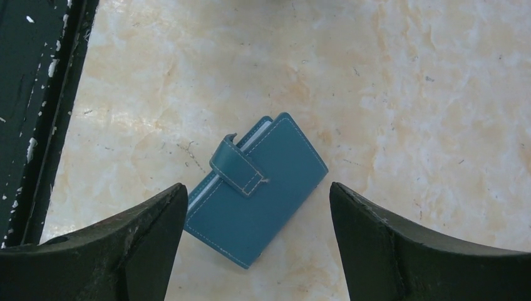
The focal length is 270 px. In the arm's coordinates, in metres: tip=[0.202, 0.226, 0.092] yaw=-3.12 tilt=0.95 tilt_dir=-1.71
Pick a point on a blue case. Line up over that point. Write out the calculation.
Blue case: pixel (270, 169)
Going straight down, the gripper lands at: (246, 185)
Gap right in the image ≈ 0.018 m
Gap up in the image ≈ 0.012 m
Image right, in the arm's axes = (cos(yaw), sin(yaw)) = (cos(-3.12), sin(-3.12)) = (-1.000, -0.022)
Image up, in the arm's axes = (-sin(yaw), cos(yaw)) = (0.022, -1.000)
Move = gap right · image right + gap up · image up = 0.018 · (-1.000, -0.022) + 0.012 · (0.022, -1.000) = (-0.018, -0.012) m
Goal = tip + move = (0.202, 0.226) + (-0.018, -0.012) = (0.184, 0.214) m
Length of the move = √((-0.018)² + (-0.012)²) = 0.022 m
Lined up before moving (within 0.02 m)? 0.022 ≥ 0.02, so no
